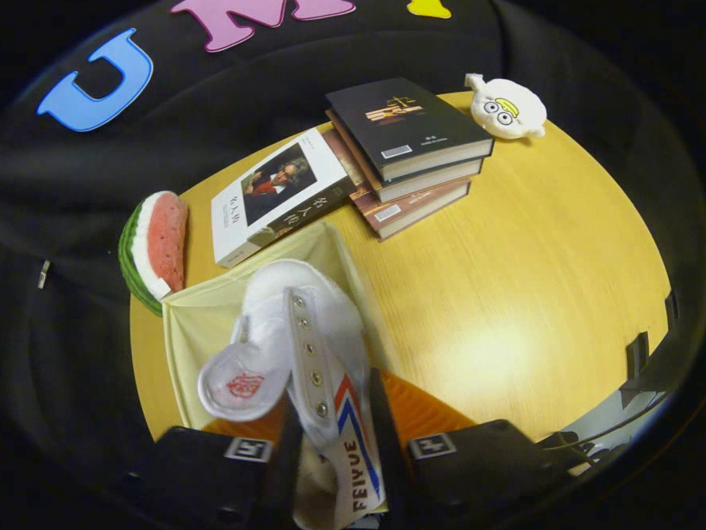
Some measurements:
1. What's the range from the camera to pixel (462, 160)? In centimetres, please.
About 29.4 centimetres from the camera.
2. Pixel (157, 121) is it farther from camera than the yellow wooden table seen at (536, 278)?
yes
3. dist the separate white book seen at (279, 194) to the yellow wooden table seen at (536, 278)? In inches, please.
Looks like 15.6 inches.
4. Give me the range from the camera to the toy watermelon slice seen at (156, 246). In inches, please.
Close to 14.3 inches.
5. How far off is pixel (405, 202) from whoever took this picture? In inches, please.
About 13.2 inches from the camera.
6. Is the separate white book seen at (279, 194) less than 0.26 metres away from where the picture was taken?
no
